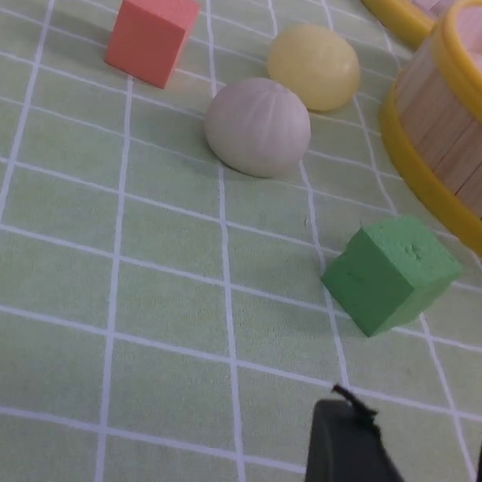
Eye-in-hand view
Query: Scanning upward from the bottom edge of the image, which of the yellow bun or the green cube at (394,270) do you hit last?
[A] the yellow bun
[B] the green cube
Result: A
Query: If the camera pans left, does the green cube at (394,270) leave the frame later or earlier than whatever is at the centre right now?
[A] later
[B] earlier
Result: B
